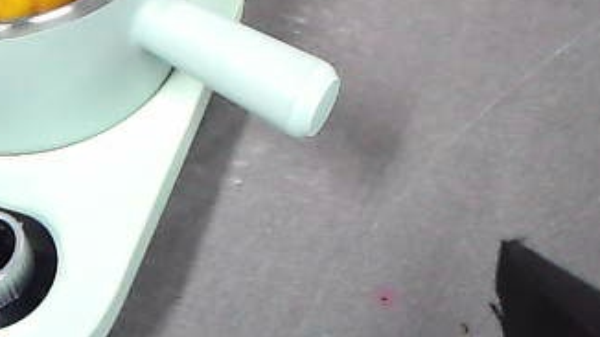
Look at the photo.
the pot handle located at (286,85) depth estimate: 31 centimetres
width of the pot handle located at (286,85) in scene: 3 centimetres
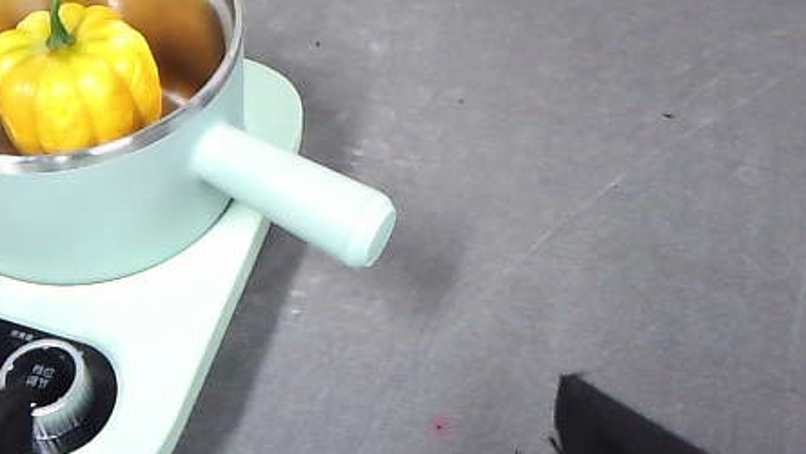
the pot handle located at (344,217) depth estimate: 31 centimetres
